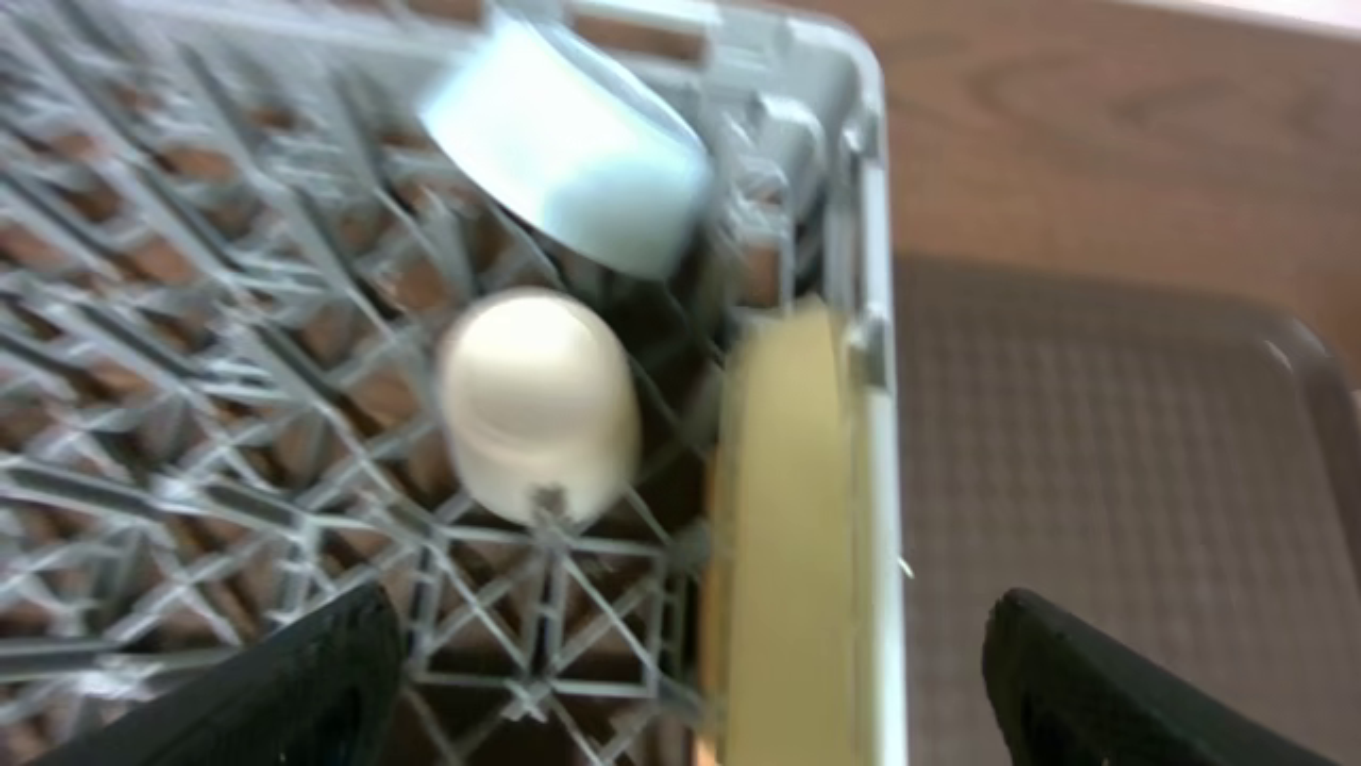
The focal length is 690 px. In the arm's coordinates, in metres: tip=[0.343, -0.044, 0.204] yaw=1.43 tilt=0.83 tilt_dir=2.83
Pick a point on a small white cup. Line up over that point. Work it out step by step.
Small white cup: pixel (536, 384)
Where the gripper would land: (592, 635)
Gap right in the picture ~ -0.026 m
Gap up in the picture ~ 0.072 m
Picture right, in the arm's axes = (cos(yaw), sin(yaw)) = (cos(1.43), sin(1.43)) = (0.140, 0.990)
Picture up, in the arm's axes = (-sin(yaw), cos(yaw)) = (-0.990, 0.140)
Move = gap right * picture right + gap up * picture up = -0.026 * (0.140, 0.990) + 0.072 * (-0.990, 0.140) = (-0.075, -0.016) m
New position = tip + move = (0.343, -0.044) + (-0.075, -0.016) = (0.268, -0.060) m
Length of the move = sqrt((-0.075)**2 + (-0.016)**2) = 0.077 m
Lined up before moving (within 0.02 m)? 0.077 >= 0.02, so no
